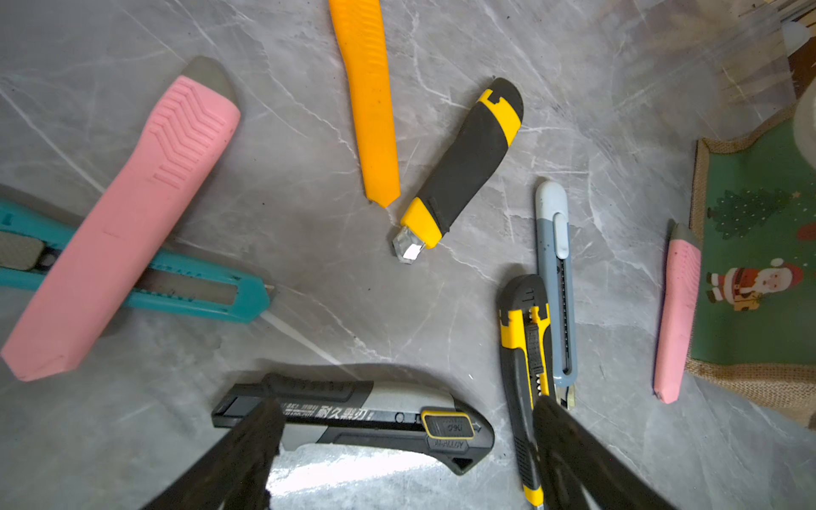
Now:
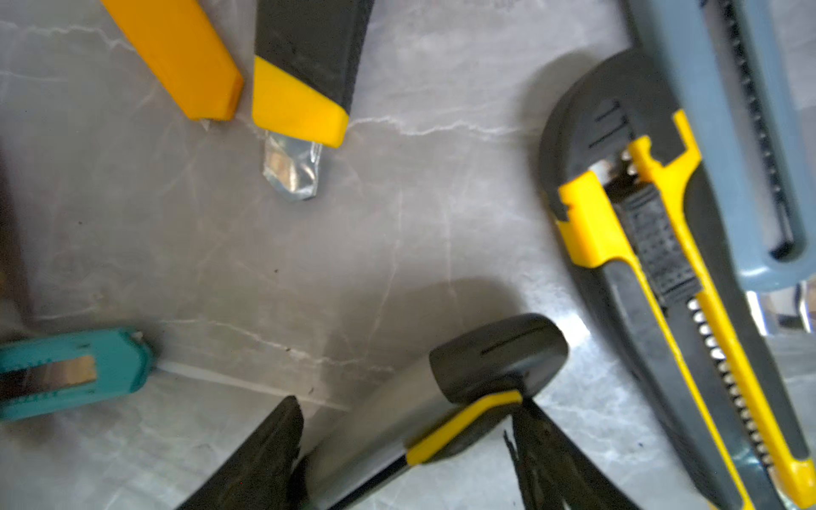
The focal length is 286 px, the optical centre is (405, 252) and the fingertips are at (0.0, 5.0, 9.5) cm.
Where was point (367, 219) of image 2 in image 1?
[425, 286]
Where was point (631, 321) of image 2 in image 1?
[519, 377]
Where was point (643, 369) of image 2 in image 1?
[517, 403]
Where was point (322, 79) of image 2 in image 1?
[439, 219]
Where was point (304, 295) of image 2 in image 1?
[378, 310]
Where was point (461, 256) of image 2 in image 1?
[458, 324]
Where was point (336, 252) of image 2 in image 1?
[404, 295]
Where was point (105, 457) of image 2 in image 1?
[162, 368]
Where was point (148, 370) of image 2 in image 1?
[258, 313]
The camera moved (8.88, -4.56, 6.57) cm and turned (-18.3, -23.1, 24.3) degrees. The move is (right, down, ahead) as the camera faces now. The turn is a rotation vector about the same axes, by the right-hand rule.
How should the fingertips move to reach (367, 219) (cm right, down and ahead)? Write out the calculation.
In image 1: (425, 286)
Lens distortion: small
Corrected for the turn = (425, 286) rotated by (18.3, 23.1, -24.3) degrees = (544, 153)
Shift in x = 544 - 367 = 177 px
Pixels from centre = 544 - 405 = 139 px
Depth = (focal length · move right - pixels from centre · move ahead) / shift = (286 · 8.88 - 139 · 6.57) / 177 = (2539.68 - 913.23) / 177 = 1626.45 / 177 = 9.2 cm
Right of the camera = (x - centre x) · depth / focal length = (367 - 405) · 9.2 / 286 = -1.2 cm
Down from the camera = (y - centre y) · depth / focal length = (219 - 252) · 9.2 / 286 = -1.1 cm
From the fingertips = (right, down, depth) - fingertips = (-1.2, -1.1, 9.2) - (0.0, 5.0, 9.5) = (-1.2, -6.1, -0.3) cm
Between the fingers? no
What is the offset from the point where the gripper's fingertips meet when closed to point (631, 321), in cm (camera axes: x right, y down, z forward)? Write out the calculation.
In image 1: (519, 377)
Lens distortion: small, but non-square pixels can throw off triangulation
Estimated depth ≈ 7.6 cm
Right of the camera = (x - centre x) · depth / focal length = (631 - 405) · 7.6 / 286 = 6.0 cm
Down from the camera = (y - centre y) · depth / focal length = (321 - 252) · 7.6 / 286 = 1.8 cm
From the fingertips = (right, down, depth) - fingertips = (6.0, 1.8, 7.6) - (0.0, 5.0, 9.5) = (6.0, -3.2, -1.9) cm
Between the fingers? no
